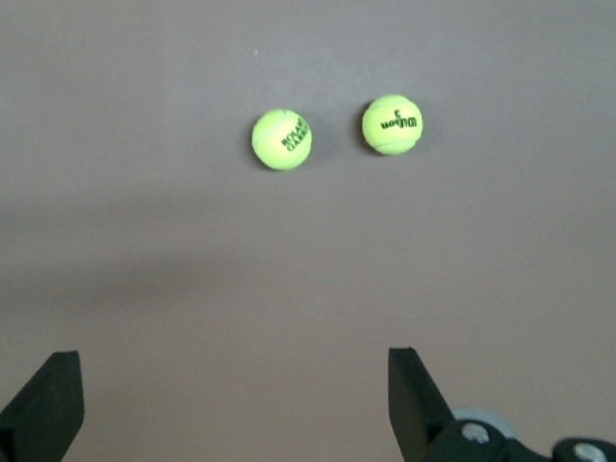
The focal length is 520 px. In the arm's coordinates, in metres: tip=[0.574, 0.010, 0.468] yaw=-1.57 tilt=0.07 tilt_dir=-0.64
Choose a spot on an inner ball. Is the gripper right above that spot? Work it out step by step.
Inner ball: at (281, 139)
Spot straight below the gripper: (241, 196)
Error right in the picture ≈ 0.045 m
Error up in the picture ≈ 0.068 m
Picture right, in the arm's axes = (cos(yaw), sin(yaw)) = (cos(-1.57), sin(-1.57)) = (0.001, -1.000)
Picture up, in the arm's axes = (-sin(yaw), cos(yaw)) = (1.000, 0.001)
Move = error right · picture right + error up · picture up = 0.045 · (0.001, -1.000) + 0.068 · (1.000, 0.001) = (0.068, -0.045) m
Target = tip + move = (0.574, 0.010) + (0.068, -0.045) = (0.642, -0.035) m
Length of the move = √(0.068² + (-0.045)²) = 0.082 m
Lined up (within 0.02 m)? 0.082 ≥ 0.02, so no
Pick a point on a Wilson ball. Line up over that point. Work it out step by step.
Wilson ball: at (392, 124)
Spot straight below the gripper: (241, 196)
Error right in the picture ≈ 0.168 m
Error up in the picture ≈ 0.082 m
Picture right, in the arm's axes = (cos(yaw), sin(yaw)) = (cos(-1.57), sin(-1.57)) = (0.001, -1.000)
Picture up, in the arm's axes = (-sin(yaw), cos(yaw)) = (1.000, 0.001)
Move = error right · picture right + error up · picture up = 0.168 · (0.001, -1.000) + 0.082 · (1.000, 0.001) = (0.082, -0.168) m
Target = tip + move = (0.574, 0.010) + (0.082, -0.168) = (0.656, -0.158) m
Length of the move = √(0.082² + (-0.168)²) = 0.187 m
Lined up to begin with (within 0.02 m)? 0.187 ≥ 0.02, so no
